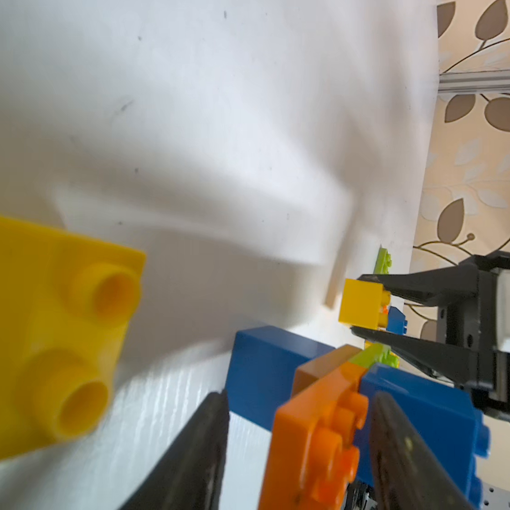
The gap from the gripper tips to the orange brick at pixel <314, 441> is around 0.9 inches.
